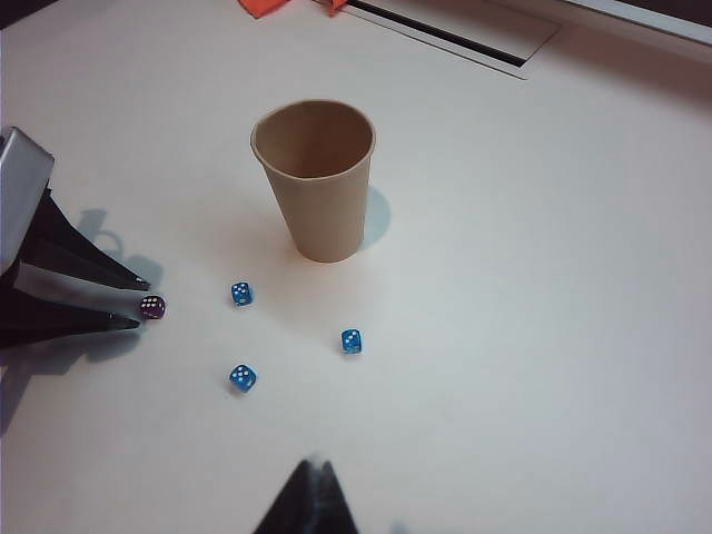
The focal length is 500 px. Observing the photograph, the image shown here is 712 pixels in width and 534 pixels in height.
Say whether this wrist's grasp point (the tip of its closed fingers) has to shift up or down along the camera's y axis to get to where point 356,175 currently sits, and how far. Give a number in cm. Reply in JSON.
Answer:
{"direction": "up", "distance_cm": 9.0}

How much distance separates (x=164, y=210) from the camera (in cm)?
40.5

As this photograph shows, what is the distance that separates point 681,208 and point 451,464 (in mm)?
263

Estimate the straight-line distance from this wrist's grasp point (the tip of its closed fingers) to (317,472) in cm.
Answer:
20.3

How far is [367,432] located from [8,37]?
0.614 meters

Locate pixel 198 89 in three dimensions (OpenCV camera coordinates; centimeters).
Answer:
(-16.0, -17.2, 49.8)

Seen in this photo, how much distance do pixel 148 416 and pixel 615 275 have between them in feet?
1.039

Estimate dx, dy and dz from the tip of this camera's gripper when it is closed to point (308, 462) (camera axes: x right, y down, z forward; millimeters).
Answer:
(-21, 74, 190)

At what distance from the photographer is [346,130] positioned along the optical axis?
0.336 metres

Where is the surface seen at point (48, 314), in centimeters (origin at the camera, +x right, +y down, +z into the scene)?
(-18.0, 2.8, 29.1)

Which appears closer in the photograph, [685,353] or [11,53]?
[685,353]

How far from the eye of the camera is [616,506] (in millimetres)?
265

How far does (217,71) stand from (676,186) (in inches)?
16.93

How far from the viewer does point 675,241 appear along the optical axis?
1.191ft

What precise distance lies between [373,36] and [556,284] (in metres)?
0.343

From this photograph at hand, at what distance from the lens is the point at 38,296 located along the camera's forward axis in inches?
14.21

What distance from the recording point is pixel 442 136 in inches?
17.39

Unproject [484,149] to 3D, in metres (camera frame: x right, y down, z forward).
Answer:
(0.103, -0.098, 0.429)

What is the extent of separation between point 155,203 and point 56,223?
0.112 metres

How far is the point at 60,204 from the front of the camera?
0.414 meters

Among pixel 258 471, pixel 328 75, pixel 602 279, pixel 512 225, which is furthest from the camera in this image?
pixel 328 75

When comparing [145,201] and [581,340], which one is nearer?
[581,340]

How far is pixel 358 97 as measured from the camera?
0.480m

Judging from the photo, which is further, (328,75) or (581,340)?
(328,75)

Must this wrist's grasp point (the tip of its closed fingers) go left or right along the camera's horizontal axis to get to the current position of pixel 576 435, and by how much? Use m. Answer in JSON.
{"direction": "right", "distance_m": 0.130}

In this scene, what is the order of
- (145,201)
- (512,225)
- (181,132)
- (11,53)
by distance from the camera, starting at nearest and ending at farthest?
1. (512,225)
2. (145,201)
3. (181,132)
4. (11,53)

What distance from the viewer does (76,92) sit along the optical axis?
0.505 m
